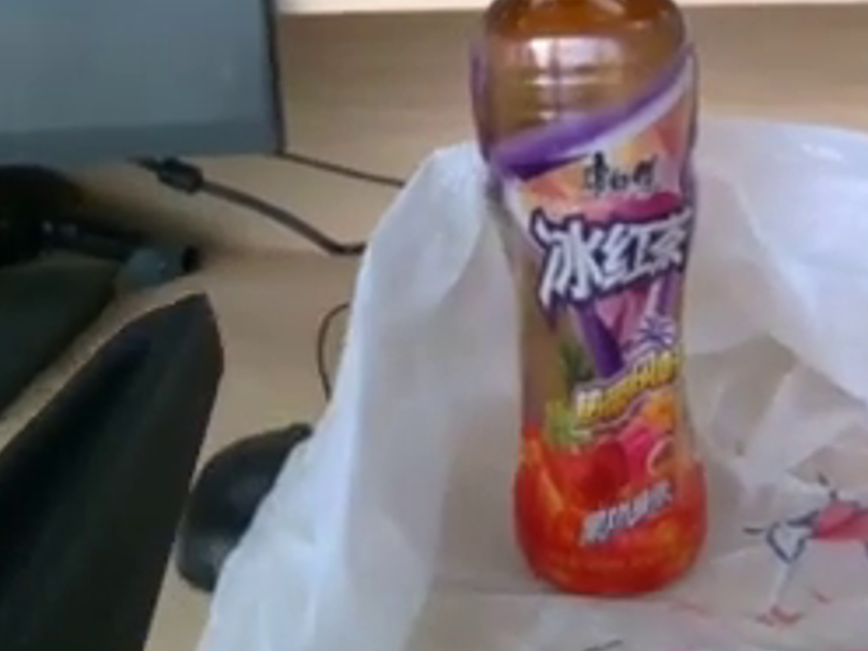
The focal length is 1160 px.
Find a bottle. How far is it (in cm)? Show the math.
Location: (582, 61)
Edges: (505, 233), (690, 228)
Span in pixels = √((690 − 505)² + (233 − 228)²) = 185 px
Physical span ≈ 5.2 cm
Depth = focal length × physical span / span in pixels = 1160 × 5.2 / 185 = 32.6 cm
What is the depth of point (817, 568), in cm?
37.4
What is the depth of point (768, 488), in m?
0.416
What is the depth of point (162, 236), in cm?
68.4
